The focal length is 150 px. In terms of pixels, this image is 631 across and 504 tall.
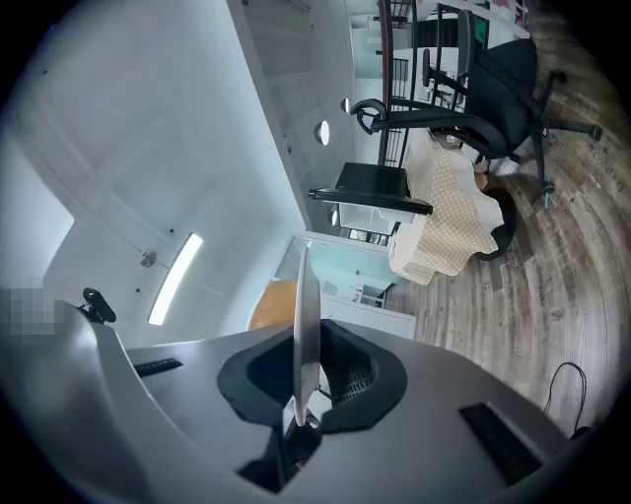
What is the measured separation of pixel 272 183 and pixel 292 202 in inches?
17.46

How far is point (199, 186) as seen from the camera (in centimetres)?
205.5

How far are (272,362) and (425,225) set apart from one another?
0.721 m

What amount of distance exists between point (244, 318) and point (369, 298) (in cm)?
326.7

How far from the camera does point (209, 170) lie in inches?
84.14

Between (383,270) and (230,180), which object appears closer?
(230,180)

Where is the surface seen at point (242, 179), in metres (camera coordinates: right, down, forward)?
(-1.285, -1.185, 2.277)

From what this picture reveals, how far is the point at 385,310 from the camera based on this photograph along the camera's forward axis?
2.057m

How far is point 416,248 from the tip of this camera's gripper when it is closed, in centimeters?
72.0

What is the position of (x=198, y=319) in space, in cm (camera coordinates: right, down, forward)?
(-223.3, 135.1, 222.5)

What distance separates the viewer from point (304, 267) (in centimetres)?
10.1

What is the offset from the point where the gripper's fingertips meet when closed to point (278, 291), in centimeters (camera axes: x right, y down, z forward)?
(-2.6, -1.5, 1.8)

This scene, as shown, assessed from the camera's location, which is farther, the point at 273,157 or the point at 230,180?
the point at 230,180

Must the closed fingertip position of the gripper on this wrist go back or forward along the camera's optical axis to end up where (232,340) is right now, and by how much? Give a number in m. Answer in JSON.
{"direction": "back", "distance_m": 0.042}

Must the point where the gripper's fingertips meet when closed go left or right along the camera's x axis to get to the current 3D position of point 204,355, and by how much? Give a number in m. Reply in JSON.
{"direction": "left", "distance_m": 0.043}

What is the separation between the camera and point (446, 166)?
1.501ft

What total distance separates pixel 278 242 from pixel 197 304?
1970 millimetres

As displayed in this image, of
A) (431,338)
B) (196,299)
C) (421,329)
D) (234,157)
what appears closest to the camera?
(431,338)

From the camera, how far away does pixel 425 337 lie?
1.425 m

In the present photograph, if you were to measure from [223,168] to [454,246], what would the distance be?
10.002 ft

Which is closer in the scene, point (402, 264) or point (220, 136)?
point (402, 264)

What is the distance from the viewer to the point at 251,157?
1.824m

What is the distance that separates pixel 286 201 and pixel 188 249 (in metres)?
1.641

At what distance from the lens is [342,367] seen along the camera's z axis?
7.6 centimetres

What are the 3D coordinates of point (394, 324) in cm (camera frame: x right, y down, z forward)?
(115.9, 113.2, 192.1)

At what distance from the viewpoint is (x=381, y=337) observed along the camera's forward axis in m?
0.074

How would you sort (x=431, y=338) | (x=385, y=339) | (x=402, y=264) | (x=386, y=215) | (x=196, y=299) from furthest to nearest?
(x=196, y=299) > (x=431, y=338) > (x=402, y=264) > (x=386, y=215) > (x=385, y=339)
